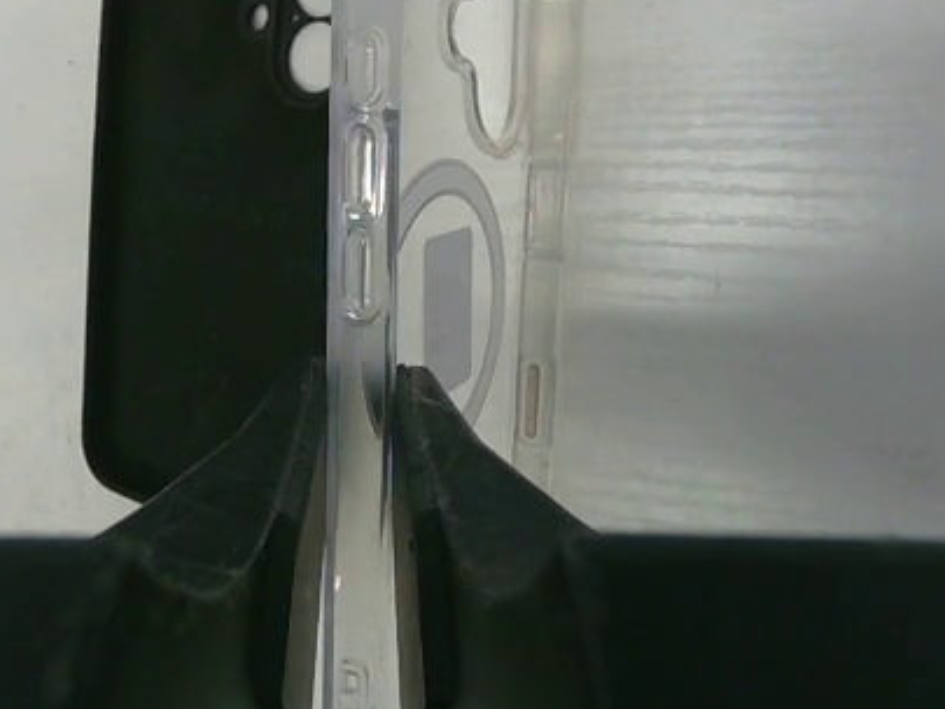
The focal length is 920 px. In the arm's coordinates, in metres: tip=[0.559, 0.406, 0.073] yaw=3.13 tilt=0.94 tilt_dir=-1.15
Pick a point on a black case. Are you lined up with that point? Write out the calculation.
Black case: pixel (199, 222)
Going straight down, the gripper lands at: (453, 353)
Gap right in the picture ≈ -0.076 m
Gap up in the picture ≈ 0.026 m
Picture right, in the arm's axes = (cos(yaw), sin(yaw)) = (cos(3.13), sin(3.13)) = (-1.000, 0.012)
Picture up, in the arm's axes = (-sin(yaw), cos(yaw)) = (-0.012, -1.000)
Move = gap right × picture right + gap up × picture up = -0.076 × (-1.000, 0.012) + 0.026 × (-0.012, -1.000) = (0.076, -0.027) m
Target = tip + move = (0.559, 0.406) + (0.076, -0.027) = (0.635, 0.379) m
Length of the move = √(0.076² + (-0.027)²) = 0.081 m
Lined up (within 0.02 m)? 0.081 ≥ 0.02, so no
